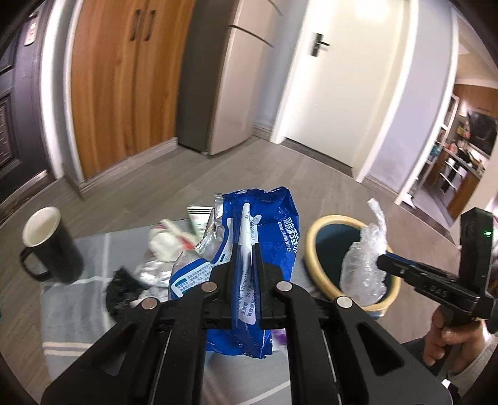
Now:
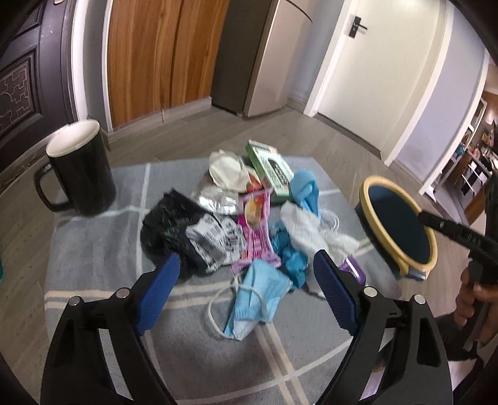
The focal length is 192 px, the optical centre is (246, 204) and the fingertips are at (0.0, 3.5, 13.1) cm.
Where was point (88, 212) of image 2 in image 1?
[64, 279]
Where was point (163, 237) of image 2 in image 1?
[115, 309]
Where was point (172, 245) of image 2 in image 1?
[122, 314]
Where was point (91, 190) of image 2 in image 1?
[63, 265]
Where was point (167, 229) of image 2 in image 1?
[117, 303]
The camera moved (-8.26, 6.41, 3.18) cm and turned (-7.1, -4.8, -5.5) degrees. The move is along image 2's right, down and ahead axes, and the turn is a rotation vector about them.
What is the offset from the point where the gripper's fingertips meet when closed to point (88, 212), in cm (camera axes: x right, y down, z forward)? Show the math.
Match in image 1: (64, 279)
Lens distortion: too large to triangulate
Estimated depth ≈ 20.1 cm
Right of the camera ≈ -22.3 cm
Down from the camera ≈ 1.1 cm
From the fingertips = (right, down, depth) - fingertips = (-22.3, 1.1, 20.1) - (0.0, 3.5, 13.1) = (-22.3, -2.4, 7.0) cm
Between the fingers? no
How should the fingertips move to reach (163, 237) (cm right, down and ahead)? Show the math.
Match in image 1: (115, 309)
Lens distortion: too large to triangulate
Estimated depth ≈ 17.3 cm
Right of the camera ≈ -8.1 cm
Down from the camera ≈ 3.3 cm
From the fingertips = (right, down, depth) - fingertips = (-8.1, 3.3, 17.3) - (0.0, 3.5, 13.1) = (-8.1, -0.2, 4.2) cm
Between the fingers? no
